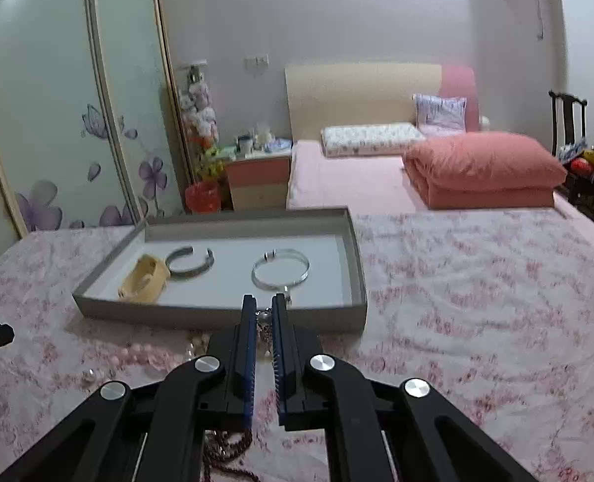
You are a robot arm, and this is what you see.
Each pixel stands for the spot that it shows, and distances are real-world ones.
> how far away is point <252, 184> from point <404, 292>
183.0 cm
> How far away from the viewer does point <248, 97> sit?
206.2 cm
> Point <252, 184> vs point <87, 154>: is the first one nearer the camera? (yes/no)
No
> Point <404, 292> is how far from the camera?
30.9 cm
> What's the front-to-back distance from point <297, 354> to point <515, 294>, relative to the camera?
19.4 cm
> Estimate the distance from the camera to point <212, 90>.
203.8 cm
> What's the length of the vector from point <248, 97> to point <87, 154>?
127.1 cm
